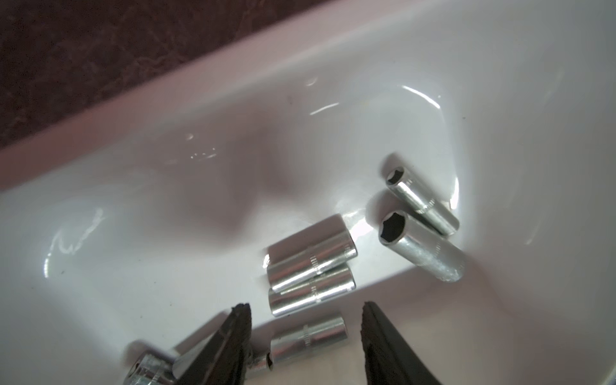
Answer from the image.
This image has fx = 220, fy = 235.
Query: How far to go forward till I'm level with the short socket at (403, 182)?
Result: Roughly 32 millimeters
Query: Homework: in the wrist camera image, how far above or below the gripper axis is the short socket at (403, 182)?
Result: 45 millimeters up
Query: Should the TCP slide left or right to align with the short socket at (403, 182)?
Result: Right
